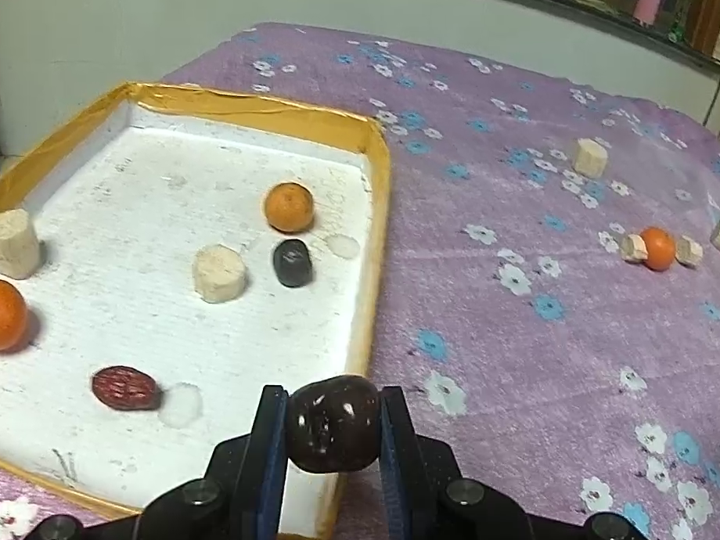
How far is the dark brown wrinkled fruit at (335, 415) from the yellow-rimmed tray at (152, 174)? 27.2 cm
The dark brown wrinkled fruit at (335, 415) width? 2.2 cm
